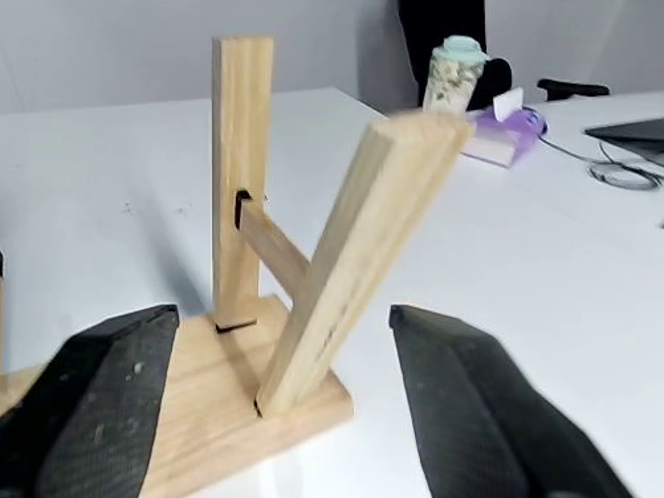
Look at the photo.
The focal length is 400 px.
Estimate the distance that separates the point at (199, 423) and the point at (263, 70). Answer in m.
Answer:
Estimated: 0.212 metres.
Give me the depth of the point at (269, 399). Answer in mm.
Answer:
Around 238 millimetres.
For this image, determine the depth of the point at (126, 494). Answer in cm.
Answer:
6.7 centimetres.
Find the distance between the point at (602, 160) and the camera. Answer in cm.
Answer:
Looks like 70.3 centimetres.
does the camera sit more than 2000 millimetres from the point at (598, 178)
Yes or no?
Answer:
no
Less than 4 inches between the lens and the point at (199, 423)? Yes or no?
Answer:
no
